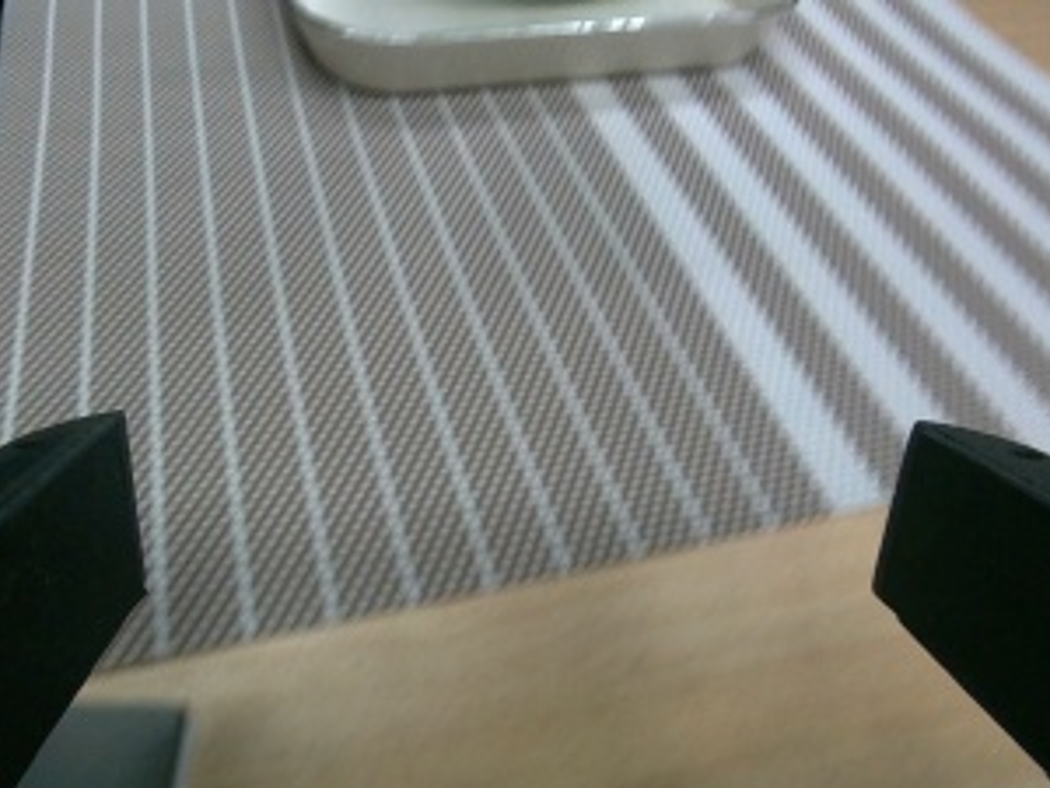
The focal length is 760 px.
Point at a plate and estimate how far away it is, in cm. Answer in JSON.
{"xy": [537, 43], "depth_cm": 19.9}
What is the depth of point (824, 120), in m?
0.211
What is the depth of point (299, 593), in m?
0.122
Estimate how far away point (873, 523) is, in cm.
13.4
